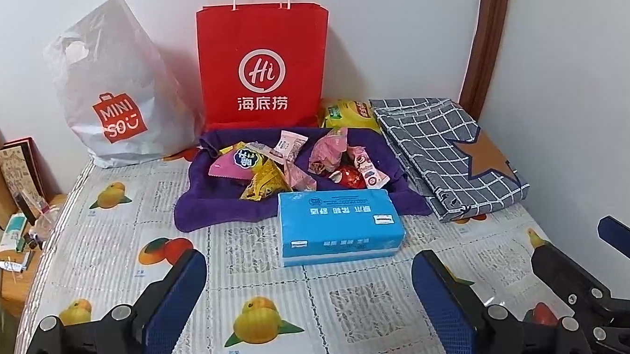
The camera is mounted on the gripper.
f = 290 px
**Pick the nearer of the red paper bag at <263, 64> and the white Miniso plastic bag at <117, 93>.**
the white Miniso plastic bag

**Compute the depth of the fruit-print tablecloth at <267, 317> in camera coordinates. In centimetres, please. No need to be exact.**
~30 cm

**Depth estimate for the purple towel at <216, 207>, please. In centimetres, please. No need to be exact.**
~39 cm

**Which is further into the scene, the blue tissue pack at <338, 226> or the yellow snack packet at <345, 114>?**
the yellow snack packet

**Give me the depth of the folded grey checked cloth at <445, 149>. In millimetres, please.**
~566 mm

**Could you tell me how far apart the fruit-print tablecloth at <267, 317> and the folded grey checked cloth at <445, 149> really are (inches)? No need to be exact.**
~19 in

